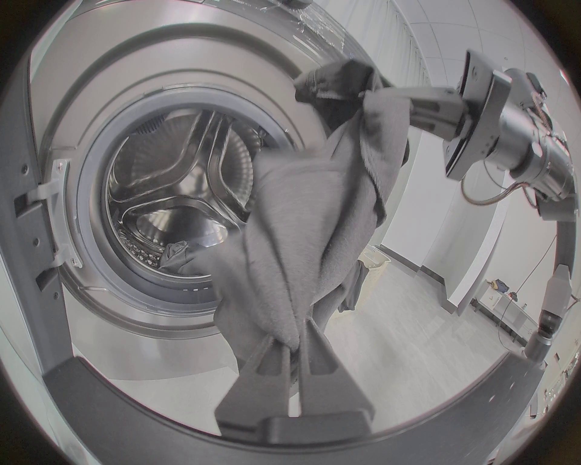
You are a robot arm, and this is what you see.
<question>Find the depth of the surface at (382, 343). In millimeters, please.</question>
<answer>About 611 millimeters</answer>
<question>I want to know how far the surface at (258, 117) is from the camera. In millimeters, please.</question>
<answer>About 153 millimeters</answer>
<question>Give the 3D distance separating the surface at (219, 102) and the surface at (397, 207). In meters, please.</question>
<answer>About 2.515 meters</answer>
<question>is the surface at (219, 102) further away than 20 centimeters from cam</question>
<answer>No</answer>
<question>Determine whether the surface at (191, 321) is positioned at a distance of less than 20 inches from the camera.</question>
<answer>Yes</answer>
